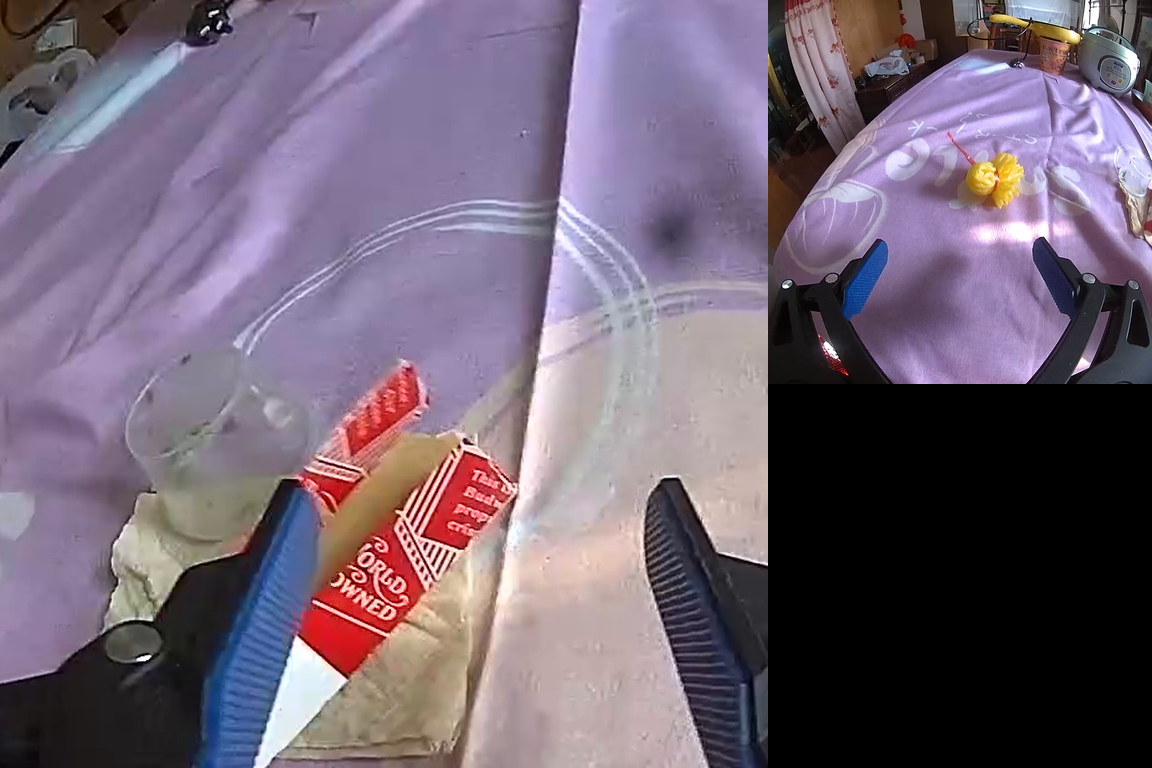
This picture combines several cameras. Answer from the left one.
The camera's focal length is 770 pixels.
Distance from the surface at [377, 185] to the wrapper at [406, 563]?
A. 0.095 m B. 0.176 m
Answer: B. 0.176 m
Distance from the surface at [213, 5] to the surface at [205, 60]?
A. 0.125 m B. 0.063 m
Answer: B. 0.063 m
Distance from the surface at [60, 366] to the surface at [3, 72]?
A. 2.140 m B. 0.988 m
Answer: A. 2.140 m
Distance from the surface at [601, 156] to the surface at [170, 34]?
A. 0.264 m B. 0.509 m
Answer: B. 0.509 m
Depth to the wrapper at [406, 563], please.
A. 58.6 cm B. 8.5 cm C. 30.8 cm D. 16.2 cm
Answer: D. 16.2 cm
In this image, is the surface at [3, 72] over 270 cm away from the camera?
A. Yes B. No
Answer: B. No
